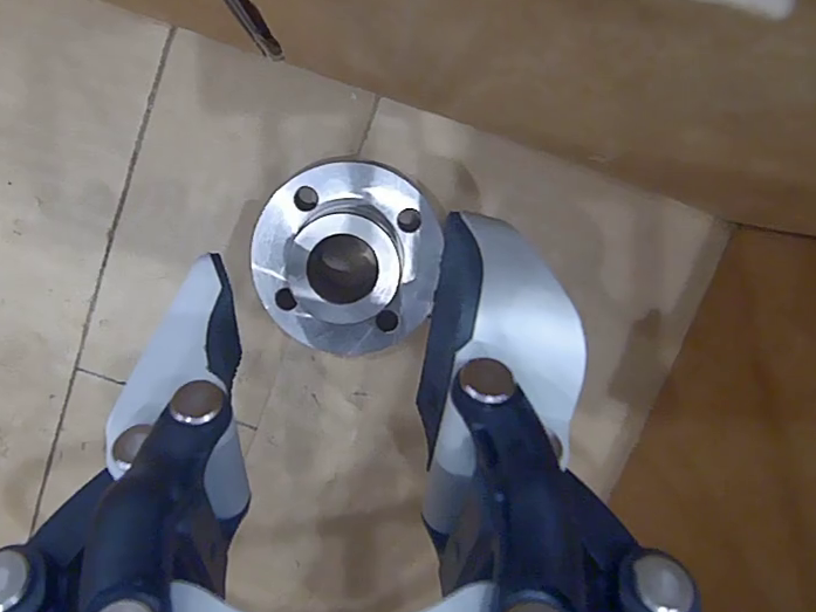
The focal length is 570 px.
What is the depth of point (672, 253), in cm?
16.9
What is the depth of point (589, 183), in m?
0.168
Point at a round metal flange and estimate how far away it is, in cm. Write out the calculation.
Location: (343, 272)
Edges: (326, 351), (364, 160)
Size in the image = √((364 - 326)² + (351 - 160)²) = 195 px
Actual size ≈ 5.6 cm
Distance = focal length × actual size / size in the image = 570 × 5.6 / 195 = 16.4 cm
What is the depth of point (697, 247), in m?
0.169
